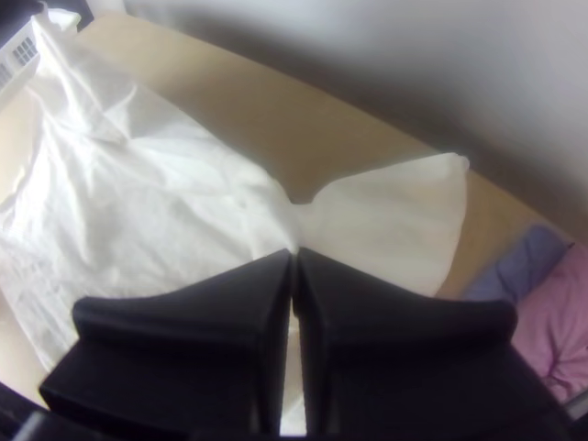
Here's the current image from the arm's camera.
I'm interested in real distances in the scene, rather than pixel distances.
What's the distance between the spot at pixel (x=243, y=81) and the spot at pixel (x=473, y=281)? No need to be exact.
=> About 40 cm.
Camera distance of the spot at pixel (x=323, y=0)? No need to be exact.
=> About 47 cm.
How far back from the lens is the spot at pixel (x=268, y=93)? No need to be exact.
=> About 41 cm.
Depth estimate for the spot at pixel (x=243, y=81), please. No need to be exact.
=> About 42 cm.
Compared with the spot at pixel (x=194, y=61), is the spot at pixel (x=57, y=324) farther from the camera? Yes or no?
=> No.
Looking at this photo, what's the depth of the spot at pixel (x=398, y=343)? No need to be exact.
=> About 4 cm.
